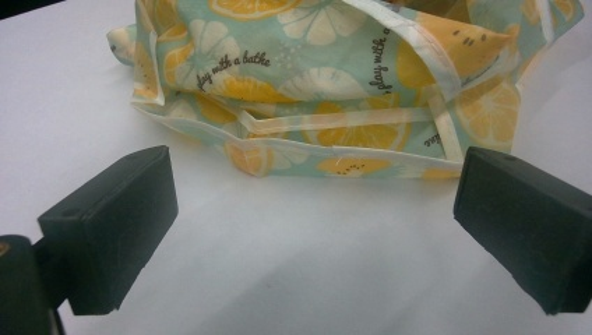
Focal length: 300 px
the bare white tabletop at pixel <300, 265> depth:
12.0 cm
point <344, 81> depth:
12.2 cm
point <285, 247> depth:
12.6 cm
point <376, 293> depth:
11.1 cm
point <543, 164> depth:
14.0 cm
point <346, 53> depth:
12.1 cm
